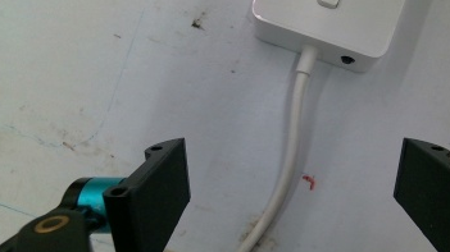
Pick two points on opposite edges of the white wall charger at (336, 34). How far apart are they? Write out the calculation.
Actual size ≈ 8.4 cm
Edges: (257, 34), (392, 34)
Size in the image = 392 - 257 = 135 px
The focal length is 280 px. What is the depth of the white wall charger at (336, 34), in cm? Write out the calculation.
Distance = focal length × actual size / size in the image = 280 × 8.4 / 135 = 17.4 cm
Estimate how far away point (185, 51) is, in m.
0.20
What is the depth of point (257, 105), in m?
0.20
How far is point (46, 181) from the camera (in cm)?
20.0
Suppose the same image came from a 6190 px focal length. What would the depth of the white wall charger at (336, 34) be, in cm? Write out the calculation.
Distance = focal length × actual size / size in the image = 6190 × 8.4 / 135 = 385.2 cm
